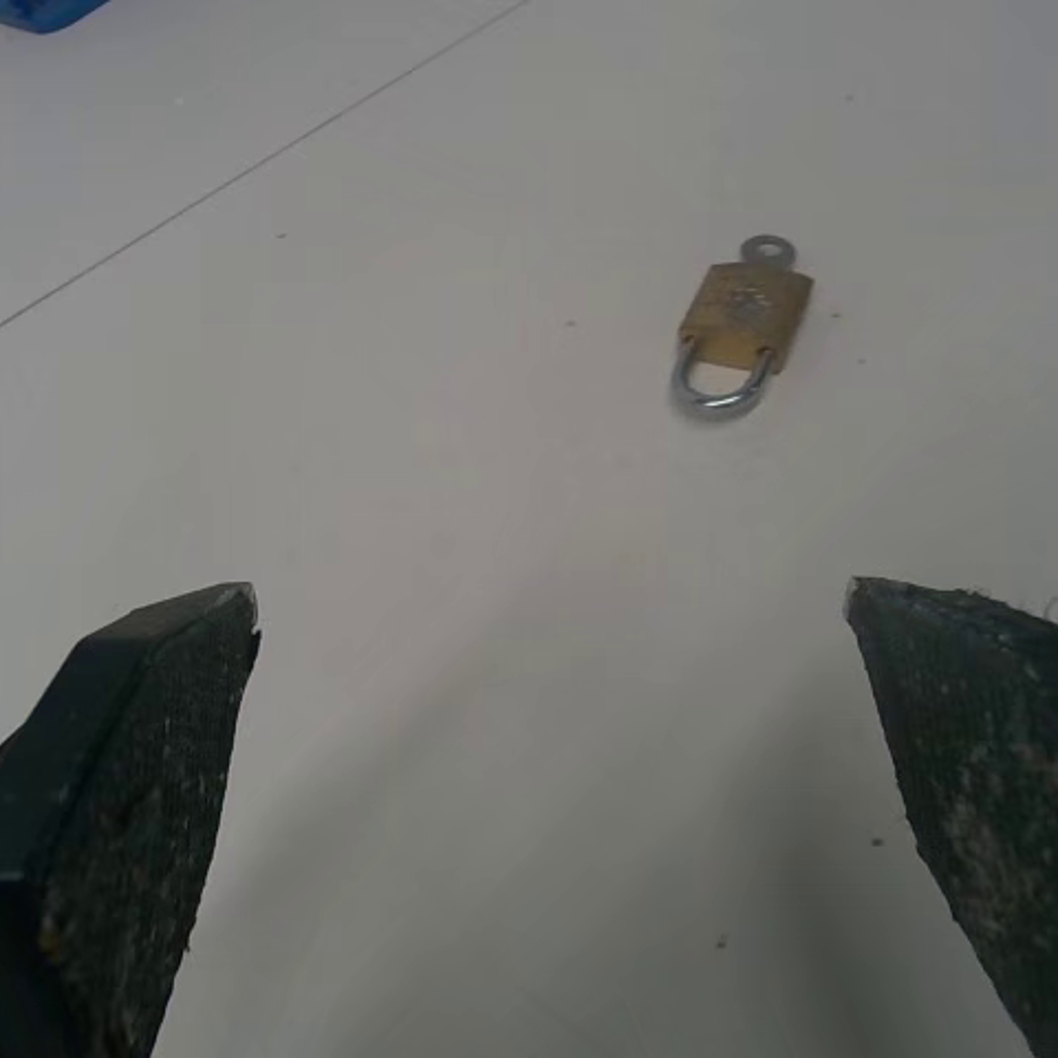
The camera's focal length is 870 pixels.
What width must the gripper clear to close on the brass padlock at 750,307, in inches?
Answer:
Around 1 in.
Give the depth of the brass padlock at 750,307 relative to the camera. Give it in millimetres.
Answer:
Around 191 mm.
